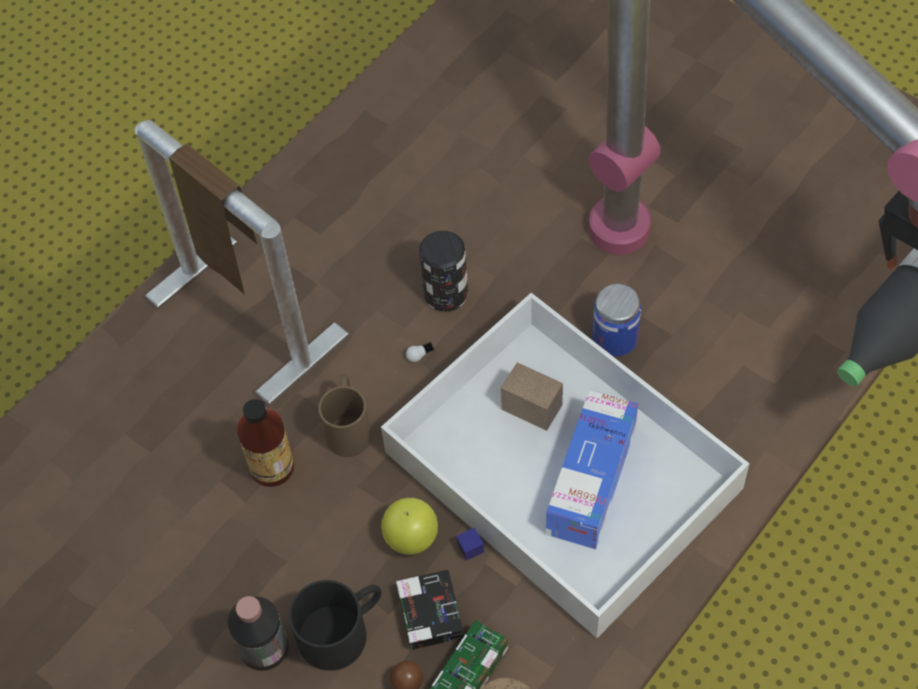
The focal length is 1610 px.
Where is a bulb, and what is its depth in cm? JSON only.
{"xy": [418, 351], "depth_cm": 232.3}
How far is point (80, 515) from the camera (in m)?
2.233
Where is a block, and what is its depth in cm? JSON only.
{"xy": [470, 543], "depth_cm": 215.5}
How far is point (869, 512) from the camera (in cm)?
286.4
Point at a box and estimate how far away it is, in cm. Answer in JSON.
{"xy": [591, 469], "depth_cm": 215.3}
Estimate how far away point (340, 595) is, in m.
2.107
